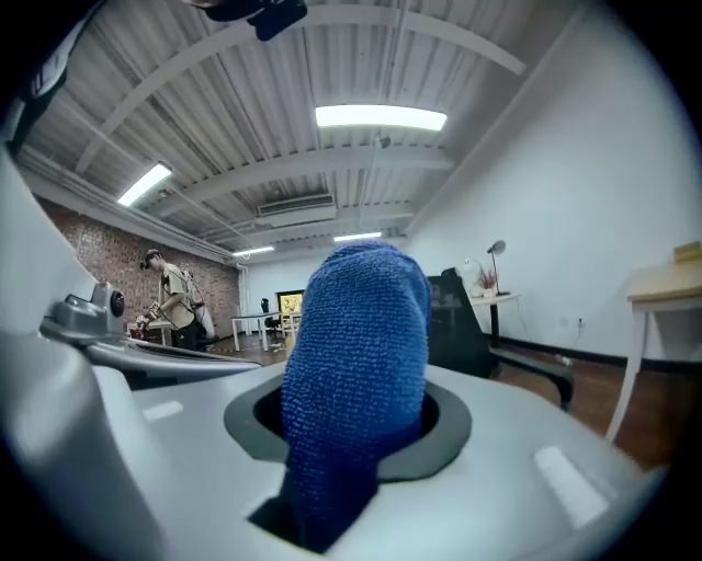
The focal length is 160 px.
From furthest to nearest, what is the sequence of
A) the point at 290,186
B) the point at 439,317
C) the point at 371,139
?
the point at 290,186, the point at 371,139, the point at 439,317

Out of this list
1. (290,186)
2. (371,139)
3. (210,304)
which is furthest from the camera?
(210,304)

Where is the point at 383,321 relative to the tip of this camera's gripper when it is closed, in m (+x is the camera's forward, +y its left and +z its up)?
(-0.047, -0.021, 0.036)

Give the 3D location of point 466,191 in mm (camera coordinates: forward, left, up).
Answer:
(2061, -1845, 1322)

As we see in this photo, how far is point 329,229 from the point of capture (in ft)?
14.77

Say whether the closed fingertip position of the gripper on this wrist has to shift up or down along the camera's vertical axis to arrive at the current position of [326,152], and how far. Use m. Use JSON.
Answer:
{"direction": "up", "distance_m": 1.754}

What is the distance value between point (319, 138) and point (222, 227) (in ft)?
9.68

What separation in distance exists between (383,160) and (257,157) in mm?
1774

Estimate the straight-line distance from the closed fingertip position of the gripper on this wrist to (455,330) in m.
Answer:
0.61

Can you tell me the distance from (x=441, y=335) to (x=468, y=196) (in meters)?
2.58

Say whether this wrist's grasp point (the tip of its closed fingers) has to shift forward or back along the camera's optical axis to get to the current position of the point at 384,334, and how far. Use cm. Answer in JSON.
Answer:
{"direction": "back", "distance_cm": 4.8}

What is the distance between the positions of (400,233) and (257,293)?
484.6cm

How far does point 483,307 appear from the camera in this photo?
6.686 ft

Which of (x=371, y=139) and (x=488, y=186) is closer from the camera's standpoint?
(x=488, y=186)

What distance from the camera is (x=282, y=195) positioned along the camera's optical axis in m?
2.92

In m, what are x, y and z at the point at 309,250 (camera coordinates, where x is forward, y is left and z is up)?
(4.771, 1.090, 0.780)

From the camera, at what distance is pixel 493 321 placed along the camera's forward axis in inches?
52.25

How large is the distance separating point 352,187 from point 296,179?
1083 millimetres

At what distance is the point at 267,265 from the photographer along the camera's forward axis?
198.49 inches

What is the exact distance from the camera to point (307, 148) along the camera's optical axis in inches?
76.79

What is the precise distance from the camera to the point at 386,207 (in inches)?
144.43

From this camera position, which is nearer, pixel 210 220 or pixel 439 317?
pixel 439 317

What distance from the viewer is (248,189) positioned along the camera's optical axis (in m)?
2.53

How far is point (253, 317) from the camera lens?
120.98 inches

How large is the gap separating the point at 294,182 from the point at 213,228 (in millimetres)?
2319

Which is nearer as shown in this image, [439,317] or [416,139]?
[439,317]

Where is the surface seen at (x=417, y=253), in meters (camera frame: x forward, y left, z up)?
(3.967, -1.772, 0.585)
